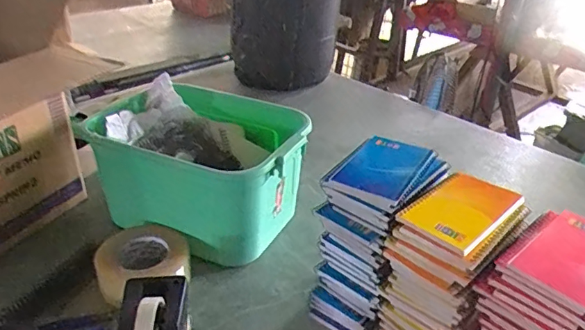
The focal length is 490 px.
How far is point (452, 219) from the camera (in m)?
0.53
